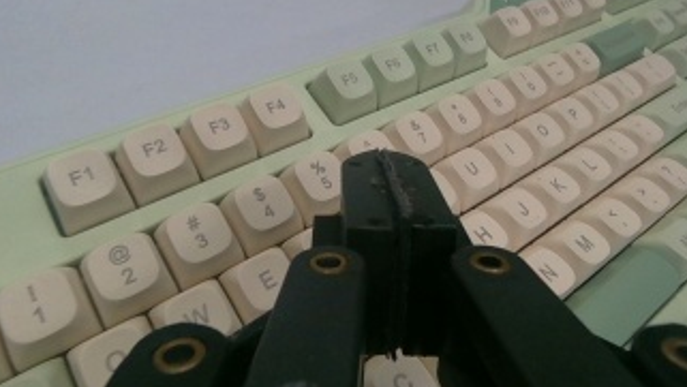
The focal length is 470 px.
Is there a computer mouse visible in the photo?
No, there is no computer mouse in view.
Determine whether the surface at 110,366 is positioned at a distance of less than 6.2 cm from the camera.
No.
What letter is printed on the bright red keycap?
No keycap is bright red; they're cream and green.
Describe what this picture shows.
A black robotic gripper is positioned over a pale green keyboard with cream and green keycaps, set against a plain light surface.
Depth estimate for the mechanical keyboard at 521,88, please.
17.3 cm or so.
